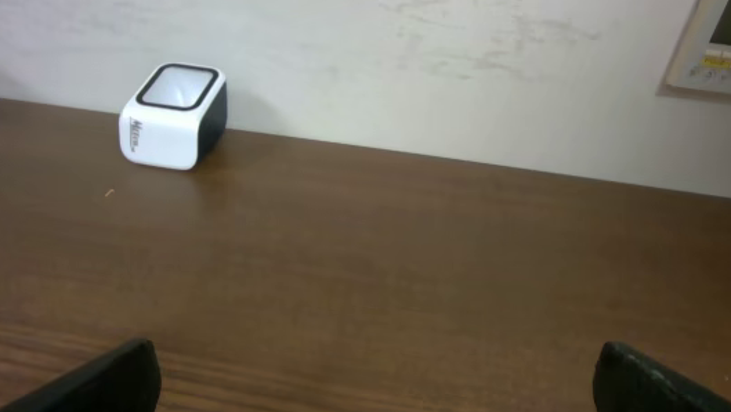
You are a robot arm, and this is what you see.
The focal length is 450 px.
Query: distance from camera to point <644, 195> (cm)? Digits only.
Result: 60.5
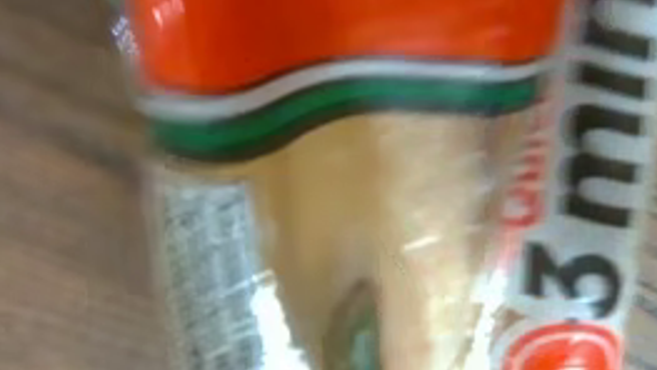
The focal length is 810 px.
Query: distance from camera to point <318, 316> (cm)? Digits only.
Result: 8.6
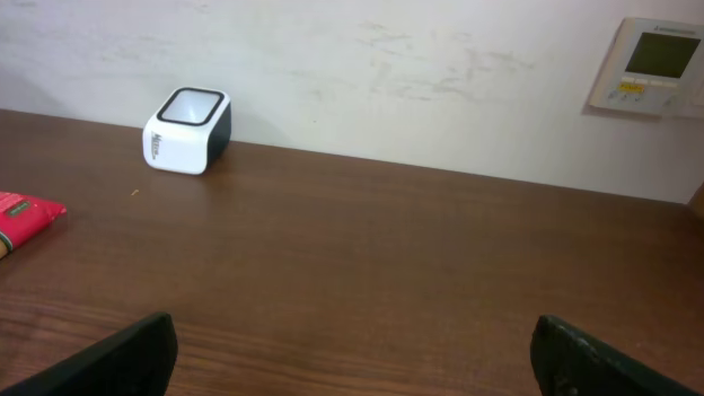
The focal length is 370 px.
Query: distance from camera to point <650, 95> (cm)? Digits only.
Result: 55.5
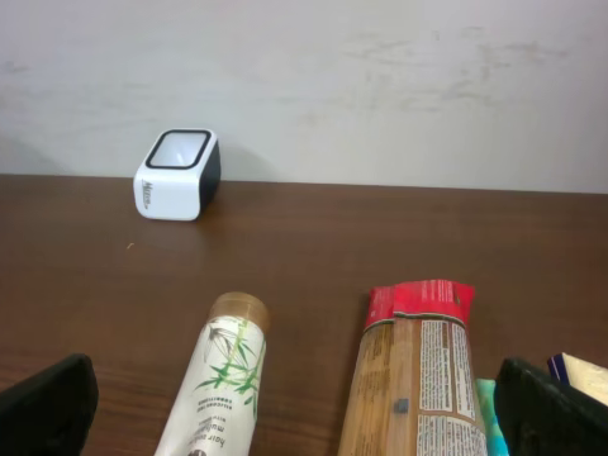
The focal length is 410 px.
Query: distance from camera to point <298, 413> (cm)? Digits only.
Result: 28.4
